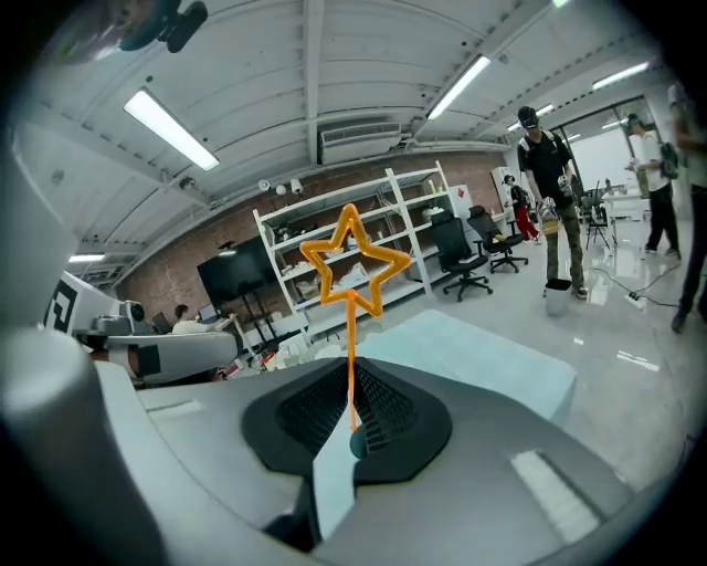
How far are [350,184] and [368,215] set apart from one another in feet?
3.221

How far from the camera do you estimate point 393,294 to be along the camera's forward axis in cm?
252.8

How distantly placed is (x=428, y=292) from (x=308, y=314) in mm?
1962

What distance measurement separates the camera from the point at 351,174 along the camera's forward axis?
8.837ft

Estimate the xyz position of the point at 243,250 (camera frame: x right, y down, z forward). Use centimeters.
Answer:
(-156.2, -40.1, 210.4)

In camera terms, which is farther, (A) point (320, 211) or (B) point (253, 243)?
(A) point (320, 211)

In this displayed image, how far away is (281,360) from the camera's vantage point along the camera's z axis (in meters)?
1.601

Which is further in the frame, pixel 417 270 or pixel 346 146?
pixel 417 270

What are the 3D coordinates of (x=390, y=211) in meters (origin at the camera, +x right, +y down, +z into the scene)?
(0.636, -1.155, 2.726)

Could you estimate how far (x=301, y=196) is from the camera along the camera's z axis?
2.130 metres

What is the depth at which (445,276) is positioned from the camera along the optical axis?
9.005 ft

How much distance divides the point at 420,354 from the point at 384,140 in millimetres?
3022

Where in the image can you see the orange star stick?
[350,332]

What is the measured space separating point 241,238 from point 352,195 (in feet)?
6.491

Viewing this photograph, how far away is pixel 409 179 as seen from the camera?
2.463 meters

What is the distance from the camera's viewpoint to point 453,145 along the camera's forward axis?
8.823 ft

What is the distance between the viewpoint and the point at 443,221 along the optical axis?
2.159m
